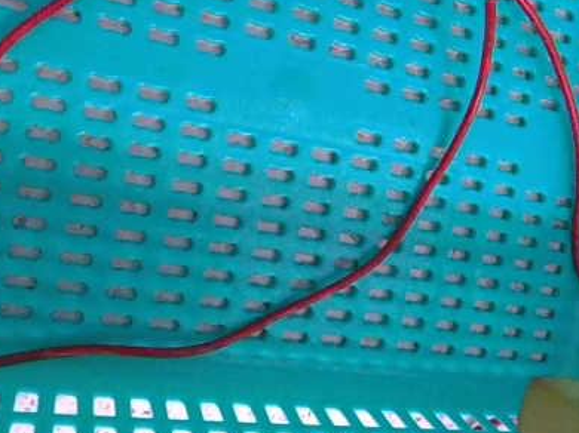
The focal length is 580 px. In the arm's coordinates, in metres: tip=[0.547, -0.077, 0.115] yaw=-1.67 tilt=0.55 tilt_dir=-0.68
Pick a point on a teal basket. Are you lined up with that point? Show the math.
Teal basket: pixel (204, 141)
Going straight down, the gripper lands at: (152, 295)
Error right in the picture ~ 0.016 m
Error up in the picture ~ 0.049 m
Picture right, in the arm's axes = (cos(yaw), sin(yaw)) = (cos(-1.67), sin(-1.67)) = (-0.099, -0.995)
Picture up, in the arm's axes = (-sin(yaw), cos(yaw)) = (0.995, -0.099)
Move = error right * picture right + error up * picture up = 0.016 * (-0.099, -0.995) + 0.049 * (0.995, -0.099) = (0.047, -0.021) m
Goal = tip + move = (0.547, -0.077) + (0.047, -0.021) = (0.594, -0.098) m
Distance to move = sqrt(0.047**2 + (-0.021)**2) = 0.051 m
Lined up (within 0.02 m)? 0.051 >= 0.02, so no
